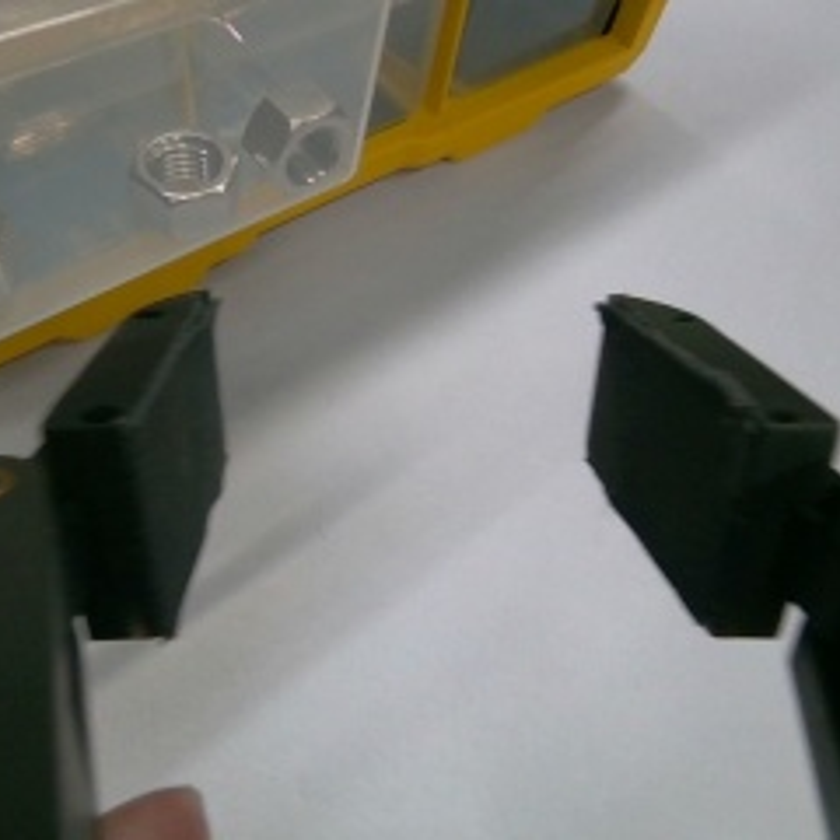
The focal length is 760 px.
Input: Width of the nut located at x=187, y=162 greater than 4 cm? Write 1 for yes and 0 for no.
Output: 0
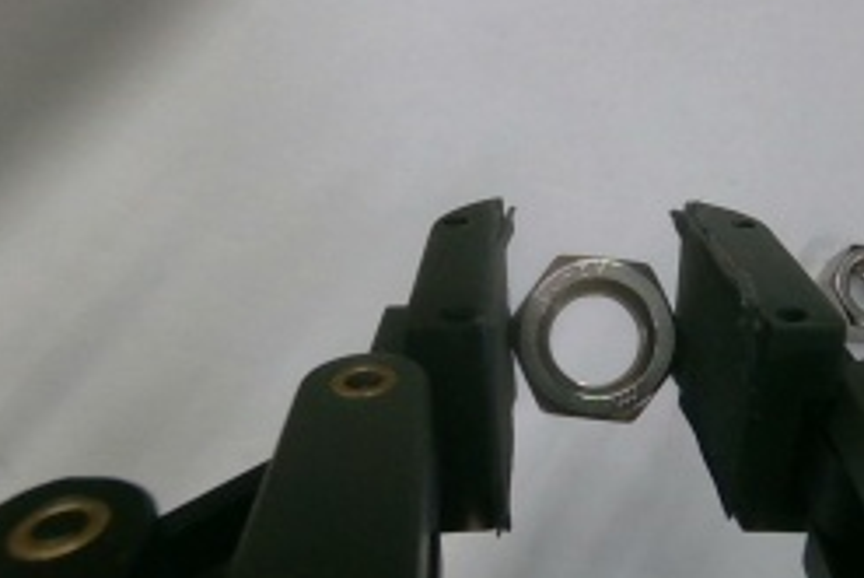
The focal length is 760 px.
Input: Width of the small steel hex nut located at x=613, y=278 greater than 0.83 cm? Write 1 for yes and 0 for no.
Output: 1
